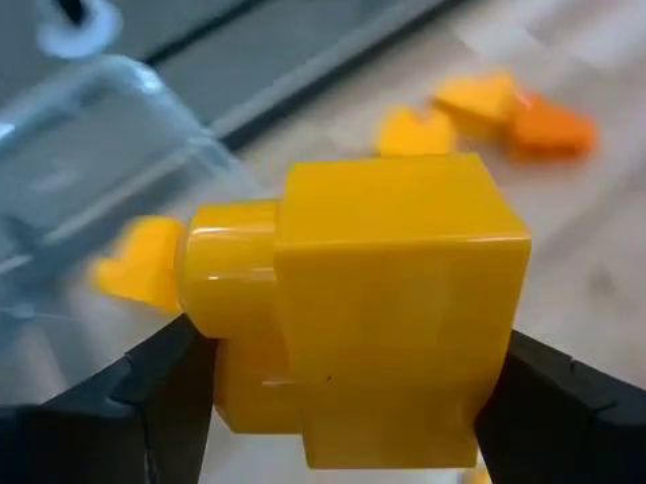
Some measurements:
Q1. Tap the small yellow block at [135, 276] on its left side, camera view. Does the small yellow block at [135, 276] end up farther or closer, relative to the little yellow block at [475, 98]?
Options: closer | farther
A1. closer

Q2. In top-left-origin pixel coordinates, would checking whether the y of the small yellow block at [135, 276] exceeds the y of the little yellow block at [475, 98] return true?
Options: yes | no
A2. yes

